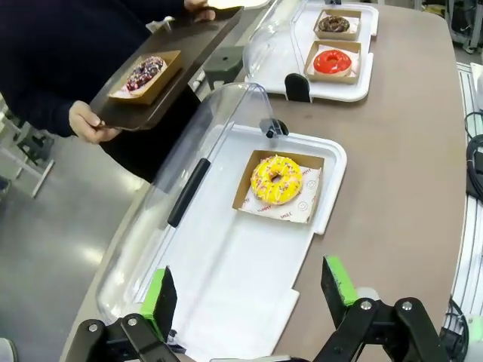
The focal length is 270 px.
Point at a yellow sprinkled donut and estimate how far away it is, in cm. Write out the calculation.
Location: (277, 192)
Opposite edges: (259, 198), (294, 162)
Apparent span = √((294 - 259)² + (198 - 162)²) = 50 px
Real span ≈ 9.1 cm
Depth = focal length × real span / apparent span = 270 × 9.1 / 50 = 49.1 cm
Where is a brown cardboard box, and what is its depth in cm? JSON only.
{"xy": [171, 58], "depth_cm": 47.2}
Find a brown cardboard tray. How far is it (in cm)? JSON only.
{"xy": [343, 13], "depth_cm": 69.3}
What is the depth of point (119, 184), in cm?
206.2
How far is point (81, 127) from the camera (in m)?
0.470
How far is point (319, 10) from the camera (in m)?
0.747
